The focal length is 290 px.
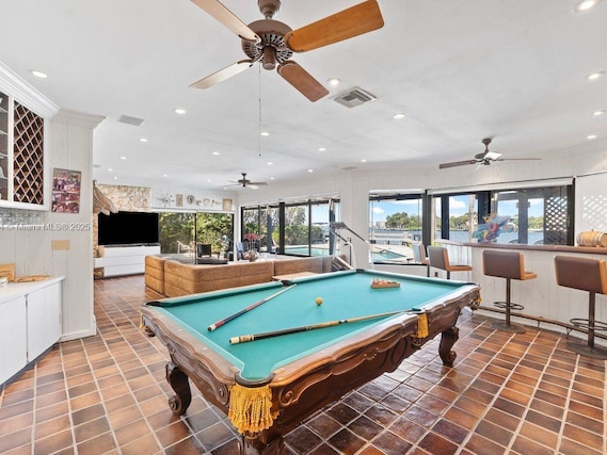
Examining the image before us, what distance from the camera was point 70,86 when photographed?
112 inches

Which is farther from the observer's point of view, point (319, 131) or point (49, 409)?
point (319, 131)

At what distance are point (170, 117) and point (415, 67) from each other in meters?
2.94

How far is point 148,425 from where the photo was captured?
6.78 feet

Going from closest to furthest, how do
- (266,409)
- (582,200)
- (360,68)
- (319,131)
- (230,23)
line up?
1. (266,409)
2. (230,23)
3. (360,68)
4. (319,131)
5. (582,200)

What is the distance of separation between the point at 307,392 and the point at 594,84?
12.6 feet

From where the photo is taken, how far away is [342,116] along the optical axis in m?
3.68

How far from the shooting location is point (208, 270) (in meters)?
4.73

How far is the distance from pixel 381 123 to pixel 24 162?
4.26 metres

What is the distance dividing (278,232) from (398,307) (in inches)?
312

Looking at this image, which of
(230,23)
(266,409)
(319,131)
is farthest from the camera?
(319,131)

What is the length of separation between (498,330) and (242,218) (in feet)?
29.9

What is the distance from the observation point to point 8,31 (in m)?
2.04

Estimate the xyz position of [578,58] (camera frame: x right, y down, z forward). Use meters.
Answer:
(2.24, -1.38, 2.37)

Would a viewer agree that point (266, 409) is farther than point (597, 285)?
No

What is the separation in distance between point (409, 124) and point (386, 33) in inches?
80.8

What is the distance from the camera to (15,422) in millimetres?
2089

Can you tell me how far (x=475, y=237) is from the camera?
20.9 ft

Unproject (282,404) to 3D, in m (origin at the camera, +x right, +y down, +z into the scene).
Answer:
(-0.09, 0.70, 1.13)

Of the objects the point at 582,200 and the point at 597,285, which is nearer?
the point at 597,285

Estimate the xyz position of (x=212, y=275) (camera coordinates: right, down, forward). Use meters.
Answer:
(-1.52, 0.80, 4.77)

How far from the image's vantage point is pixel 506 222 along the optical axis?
19.8 ft

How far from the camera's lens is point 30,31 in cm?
204
